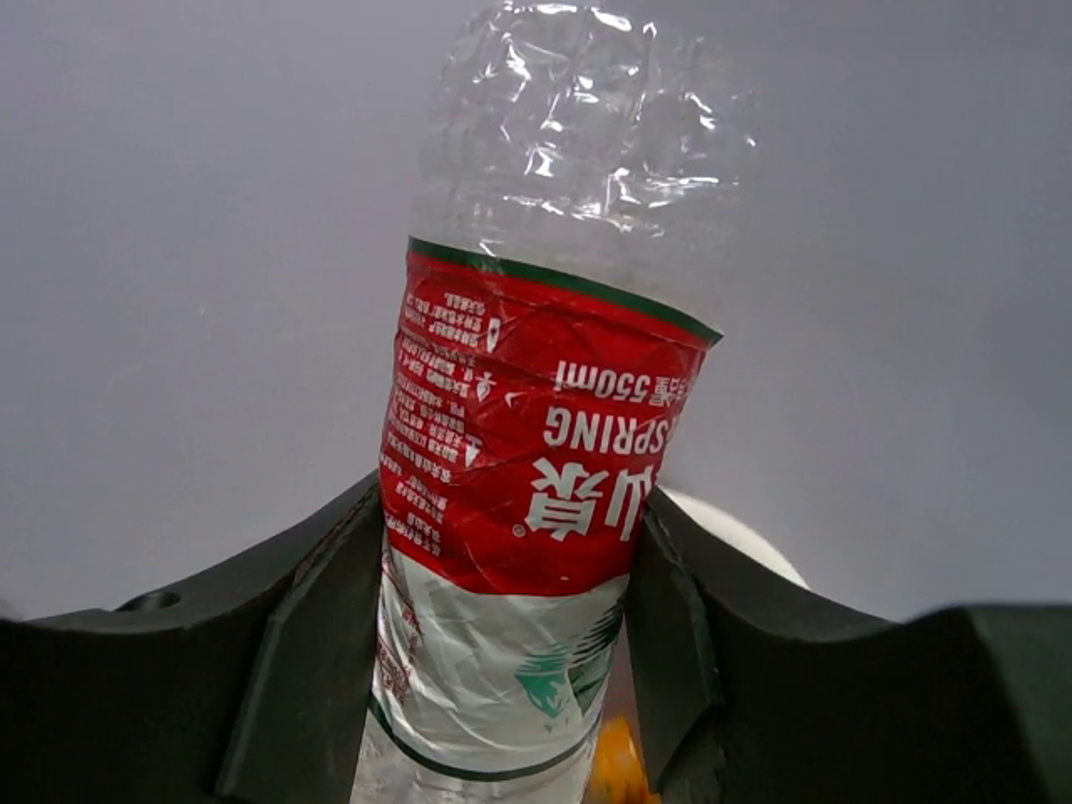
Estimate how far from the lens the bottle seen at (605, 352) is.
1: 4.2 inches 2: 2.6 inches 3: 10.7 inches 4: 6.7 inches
1
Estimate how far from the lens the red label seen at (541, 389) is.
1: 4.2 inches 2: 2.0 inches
1
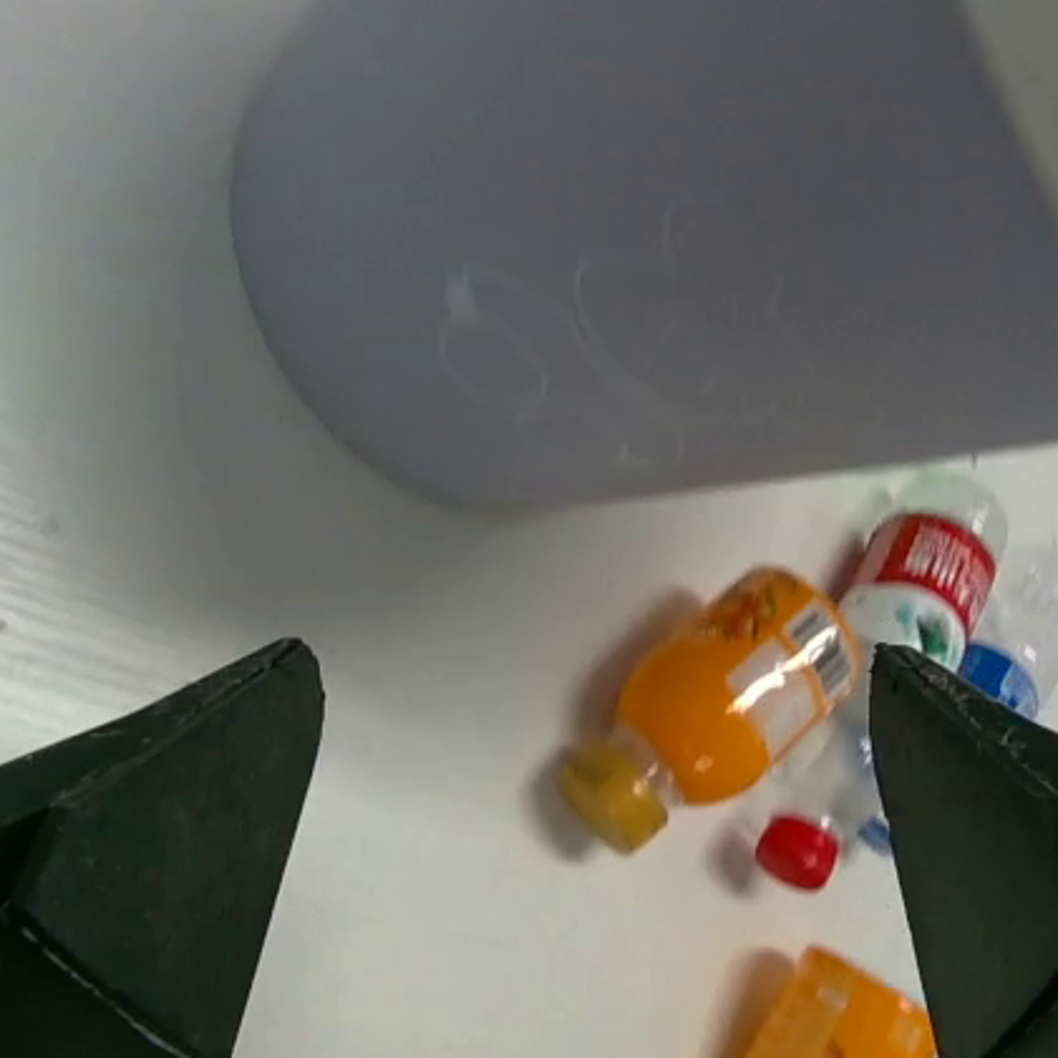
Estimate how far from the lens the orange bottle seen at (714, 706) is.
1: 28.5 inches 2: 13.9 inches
2
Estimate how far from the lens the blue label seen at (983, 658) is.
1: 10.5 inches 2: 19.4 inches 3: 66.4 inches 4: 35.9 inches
2
